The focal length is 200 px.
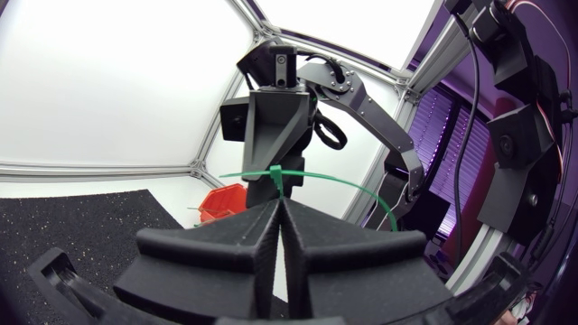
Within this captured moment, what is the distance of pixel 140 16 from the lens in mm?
389

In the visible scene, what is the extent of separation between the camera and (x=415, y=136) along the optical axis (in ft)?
7.219

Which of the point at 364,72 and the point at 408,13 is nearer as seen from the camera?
the point at 408,13

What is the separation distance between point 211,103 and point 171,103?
8.98 inches

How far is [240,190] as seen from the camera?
758mm

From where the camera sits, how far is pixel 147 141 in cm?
65.0

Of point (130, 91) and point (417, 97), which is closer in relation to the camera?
point (130, 91)

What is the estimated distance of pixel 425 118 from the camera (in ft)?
7.059

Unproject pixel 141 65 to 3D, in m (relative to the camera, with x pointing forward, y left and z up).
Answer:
(0.488, 0.428, 0.252)

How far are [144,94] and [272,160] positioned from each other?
638 mm

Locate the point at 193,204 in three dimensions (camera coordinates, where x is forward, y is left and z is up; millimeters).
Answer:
(689, 320, -211)

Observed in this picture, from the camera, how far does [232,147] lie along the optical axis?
93.0cm

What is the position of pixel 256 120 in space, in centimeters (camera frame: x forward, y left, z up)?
(16.7, 1.9, 2.2)

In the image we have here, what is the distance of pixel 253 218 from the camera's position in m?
0.069

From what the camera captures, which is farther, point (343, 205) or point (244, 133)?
point (343, 205)

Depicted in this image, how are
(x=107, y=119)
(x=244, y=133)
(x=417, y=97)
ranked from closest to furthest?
(x=244, y=133) < (x=107, y=119) < (x=417, y=97)

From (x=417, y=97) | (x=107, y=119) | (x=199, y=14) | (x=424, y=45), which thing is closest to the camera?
(x=107, y=119)

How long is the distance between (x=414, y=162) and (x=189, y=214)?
66.1cm

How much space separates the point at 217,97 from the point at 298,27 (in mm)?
477

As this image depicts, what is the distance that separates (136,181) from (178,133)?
27.2 centimetres

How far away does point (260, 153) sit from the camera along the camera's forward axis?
14.0cm

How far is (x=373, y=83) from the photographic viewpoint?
0.754 meters

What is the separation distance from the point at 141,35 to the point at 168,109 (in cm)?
31.2
